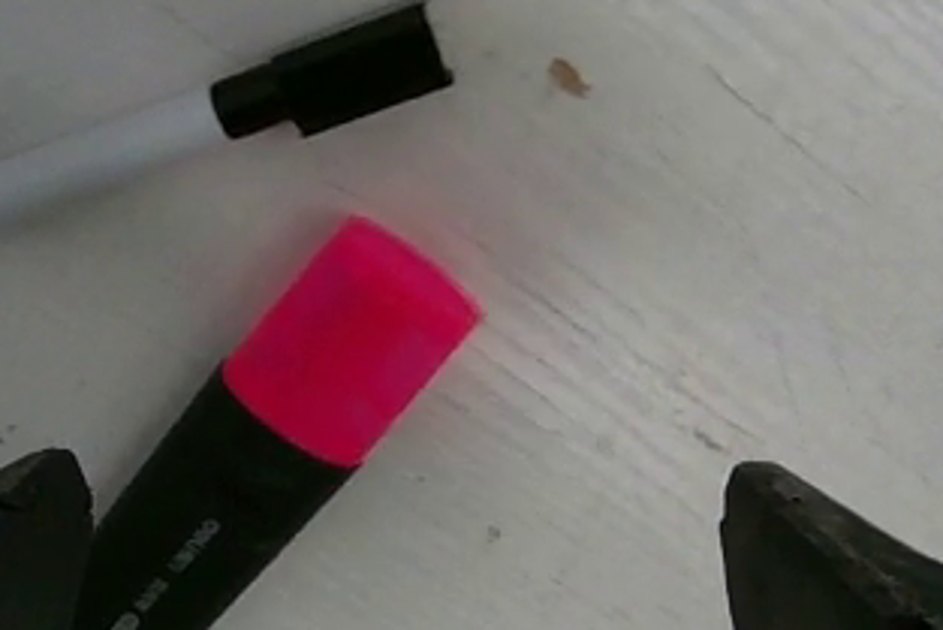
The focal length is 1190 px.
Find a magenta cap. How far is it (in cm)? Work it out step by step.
Pixel: (338, 357)
Edges: (276, 433), (423, 257)
Size in pixels = sqrt((423 - 276)^2 + (433 - 257)^2) = 229 px
True size: about 3.5 cm
Distance from the camera = focal length * true size / size in pixels = 1190 * 3.5 / 229 = 18.2 cm
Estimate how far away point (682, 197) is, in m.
0.183
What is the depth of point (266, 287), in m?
0.188
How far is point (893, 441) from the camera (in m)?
0.202
